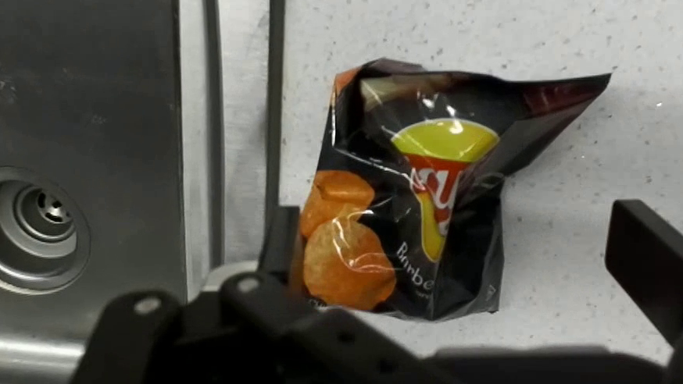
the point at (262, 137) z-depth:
28.7 cm.
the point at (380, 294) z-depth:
27.2 cm.
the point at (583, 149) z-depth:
29.0 cm.
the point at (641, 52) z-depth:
26.8 cm.
